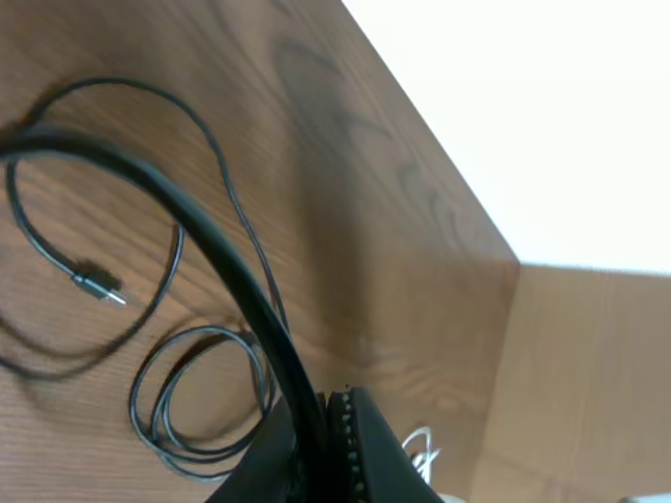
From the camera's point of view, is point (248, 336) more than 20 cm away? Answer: Yes.
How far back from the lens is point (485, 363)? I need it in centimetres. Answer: 90.1 cm.
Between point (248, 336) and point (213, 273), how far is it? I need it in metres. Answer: 0.072 m.
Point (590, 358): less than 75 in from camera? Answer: Yes.
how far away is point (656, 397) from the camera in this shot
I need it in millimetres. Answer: 805 mm.
